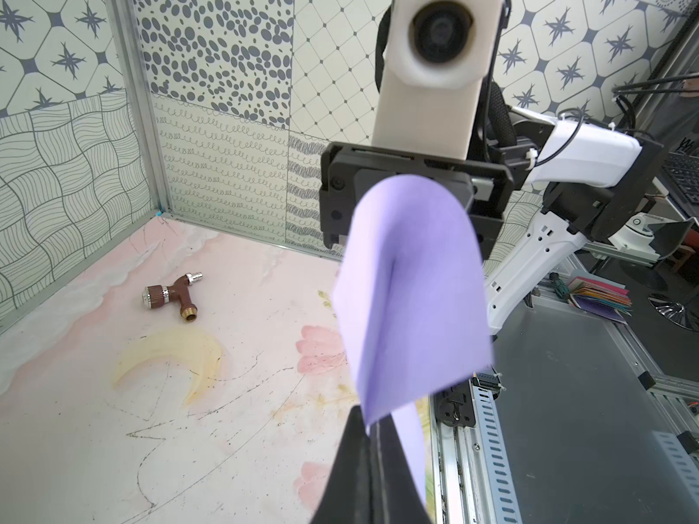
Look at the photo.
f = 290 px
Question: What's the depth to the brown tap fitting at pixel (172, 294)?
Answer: Approx. 58.7 cm

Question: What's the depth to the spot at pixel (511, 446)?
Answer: Approx. 49.4 cm

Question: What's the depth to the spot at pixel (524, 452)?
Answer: Approx. 49.0 cm

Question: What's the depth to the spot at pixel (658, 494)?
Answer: Approx. 47.0 cm

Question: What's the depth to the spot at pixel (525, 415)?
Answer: Approx. 54.0 cm

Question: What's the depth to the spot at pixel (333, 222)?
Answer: Approx. 17.3 cm

